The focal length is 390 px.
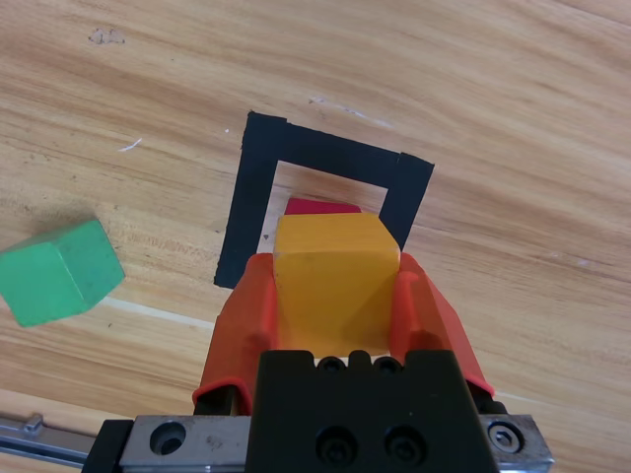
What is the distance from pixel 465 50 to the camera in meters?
0.19

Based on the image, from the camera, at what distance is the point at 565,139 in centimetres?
20.3

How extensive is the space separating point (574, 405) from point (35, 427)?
0.37 meters

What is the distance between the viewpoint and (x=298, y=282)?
0.420 ft

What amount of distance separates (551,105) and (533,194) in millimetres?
47

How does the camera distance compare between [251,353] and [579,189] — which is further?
[579,189]

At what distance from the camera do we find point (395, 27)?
18.7cm

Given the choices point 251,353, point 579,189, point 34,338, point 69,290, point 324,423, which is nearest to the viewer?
point 324,423

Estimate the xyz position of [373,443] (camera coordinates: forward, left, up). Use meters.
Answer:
(0.065, -0.010, -0.034)

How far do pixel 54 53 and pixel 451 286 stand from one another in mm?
249

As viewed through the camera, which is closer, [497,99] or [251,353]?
[251,353]

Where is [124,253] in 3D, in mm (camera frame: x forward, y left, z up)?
(229, 113, -5)

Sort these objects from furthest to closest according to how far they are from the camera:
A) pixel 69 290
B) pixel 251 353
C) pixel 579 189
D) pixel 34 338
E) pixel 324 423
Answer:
pixel 34 338 → pixel 579 189 → pixel 69 290 → pixel 251 353 → pixel 324 423

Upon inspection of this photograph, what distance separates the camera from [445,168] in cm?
20.9

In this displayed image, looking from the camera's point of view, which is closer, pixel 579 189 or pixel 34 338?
pixel 579 189

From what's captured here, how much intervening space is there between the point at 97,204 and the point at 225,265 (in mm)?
80

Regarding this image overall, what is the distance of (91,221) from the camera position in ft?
0.71

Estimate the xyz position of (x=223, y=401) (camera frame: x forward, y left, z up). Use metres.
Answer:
(0.089, 0.021, -0.036)

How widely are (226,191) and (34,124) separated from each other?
0.353 ft

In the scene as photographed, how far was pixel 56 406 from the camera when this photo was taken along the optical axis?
267 millimetres

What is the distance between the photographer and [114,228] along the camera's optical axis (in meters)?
0.22

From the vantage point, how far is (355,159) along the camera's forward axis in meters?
0.21

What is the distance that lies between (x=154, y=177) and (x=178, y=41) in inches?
2.80
